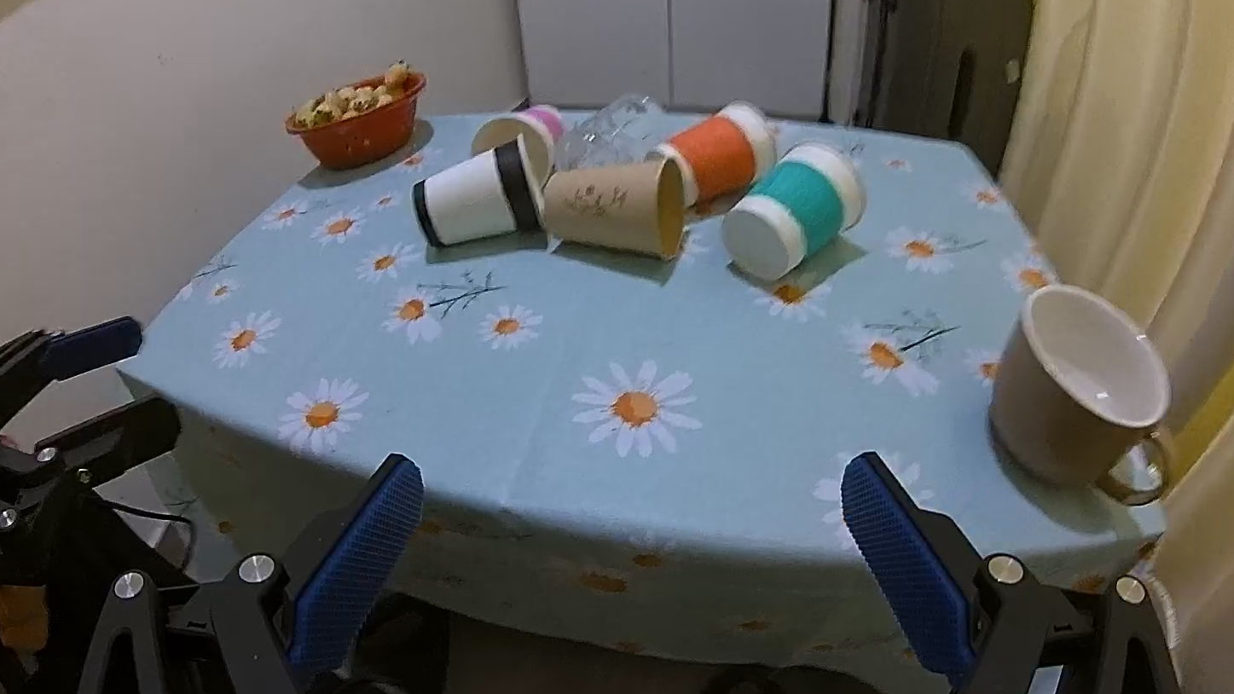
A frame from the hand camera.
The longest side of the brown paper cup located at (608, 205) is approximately 4 in.
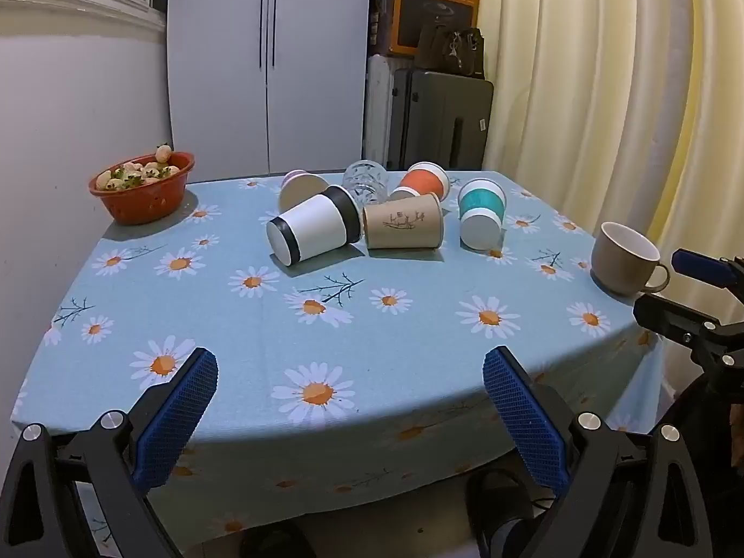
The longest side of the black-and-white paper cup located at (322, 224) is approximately 4 in.
